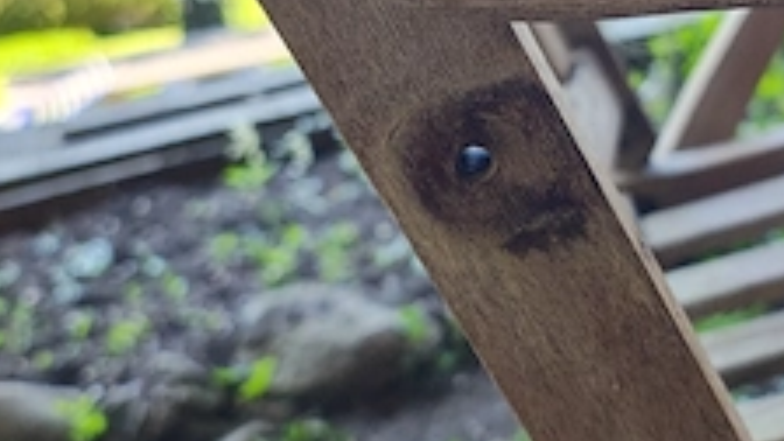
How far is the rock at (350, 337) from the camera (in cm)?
116.0
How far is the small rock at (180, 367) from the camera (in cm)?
115.0
